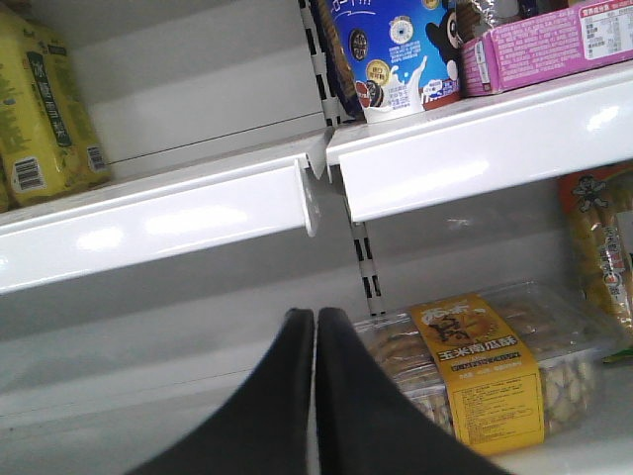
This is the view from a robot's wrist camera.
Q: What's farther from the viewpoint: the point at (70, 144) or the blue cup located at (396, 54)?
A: The point at (70, 144) is the farther one.
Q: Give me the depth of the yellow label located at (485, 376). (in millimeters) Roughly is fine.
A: I'd estimate 376 millimeters.
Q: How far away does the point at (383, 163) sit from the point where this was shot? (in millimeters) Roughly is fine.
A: 190 millimeters, roughly.
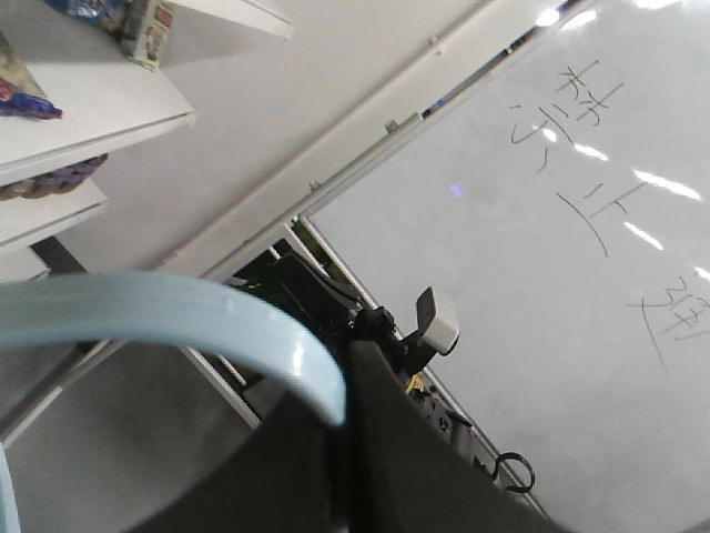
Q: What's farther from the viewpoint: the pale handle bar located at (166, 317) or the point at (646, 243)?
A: The point at (646, 243) is the farther one.
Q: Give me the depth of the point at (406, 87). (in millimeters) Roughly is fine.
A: I'd estimate 1288 millimeters.
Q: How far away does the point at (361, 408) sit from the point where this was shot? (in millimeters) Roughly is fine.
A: 88 millimeters, roughly.
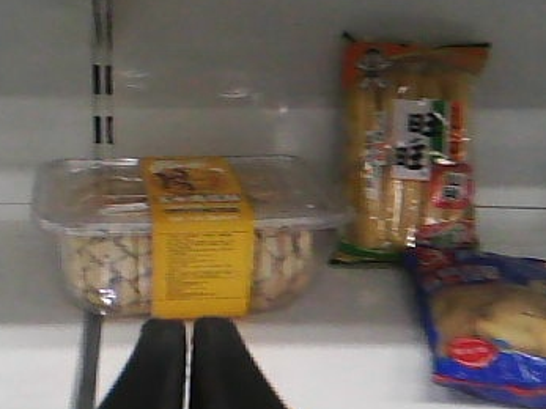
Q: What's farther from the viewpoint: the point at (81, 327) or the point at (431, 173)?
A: The point at (431, 173) is the farther one.
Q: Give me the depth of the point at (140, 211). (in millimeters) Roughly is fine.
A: I'd estimate 545 millimeters.
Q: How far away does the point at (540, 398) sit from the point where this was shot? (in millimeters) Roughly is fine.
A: 495 millimeters, roughly.
